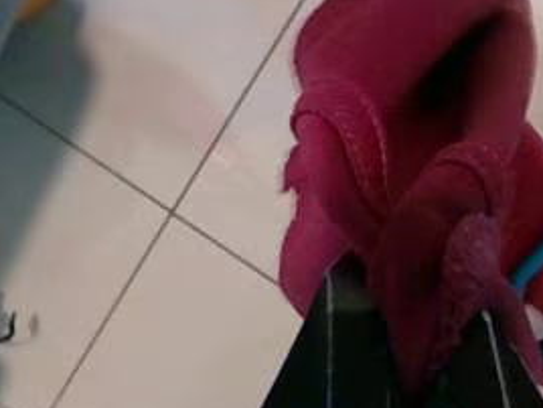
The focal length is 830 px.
whats closer to the camera the spot at pixel x=505, y=386 or the spot at pixel x=53, y=122
Answer: spot at pixel x=505, y=386
does the spot at pixel x=163, y=370 sit further than 67 inches away from the lens
(yes/no)
Answer: No
What depth does the camera see the spot at pixel x=369, y=340 at in inches? Digits only.
Answer: 3.0
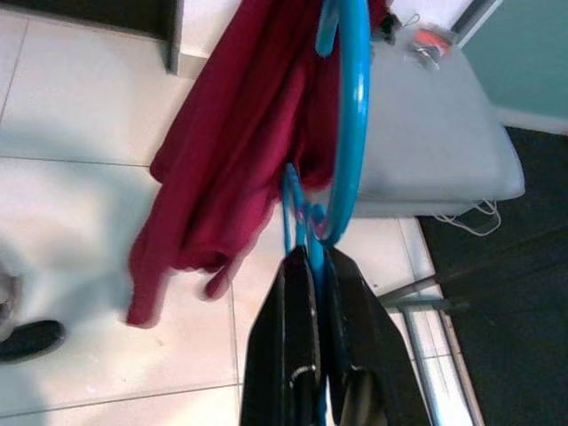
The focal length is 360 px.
whats closer to the camera the spot at pixel x=17, y=35 or the spot at pixel x=151, y=370
Answer: spot at pixel x=151, y=370
does the spot at pixel x=173, y=45 sit further than 20 inches away from the lens
(yes/no)
Answer: Yes
What depth does the camera see the spot at pixel x=27, y=306 at in inches? Digits only.
Answer: 29.9
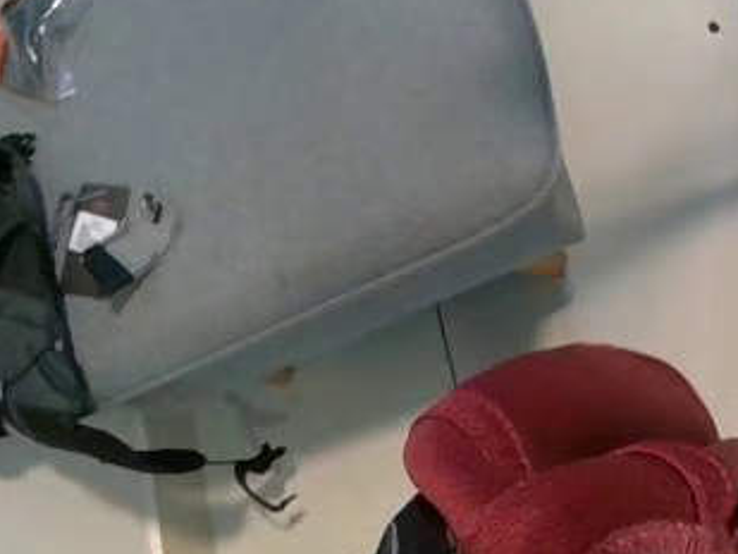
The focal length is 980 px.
whats closer to the camera the spot at pixel x=512, y=144 or the spot at pixel x=598, y=512
Answer: spot at pixel x=598, y=512
does the bunched red cloth at x=638, y=509 sit further than 2 inches away from the lens
(yes/no)
Answer: Yes
What depth does the camera see the spot at pixel x=139, y=56 at in inches? Digits only.
Answer: 34.1
